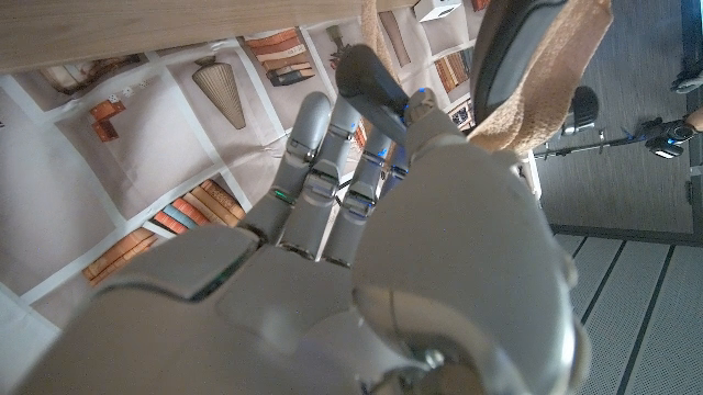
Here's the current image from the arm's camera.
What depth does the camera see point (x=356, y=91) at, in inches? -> Point (x=356, y=91) sits about 3.9 inches away.
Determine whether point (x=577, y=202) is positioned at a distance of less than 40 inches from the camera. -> Nope.
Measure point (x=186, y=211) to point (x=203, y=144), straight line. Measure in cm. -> My estimate is 13.1 centimetres.
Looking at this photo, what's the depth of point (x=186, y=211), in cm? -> Estimated at 49.4 centimetres.
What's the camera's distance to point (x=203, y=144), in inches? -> Maybe 19.8 inches.
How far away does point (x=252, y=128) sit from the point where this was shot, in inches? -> 21.5 inches from the camera.
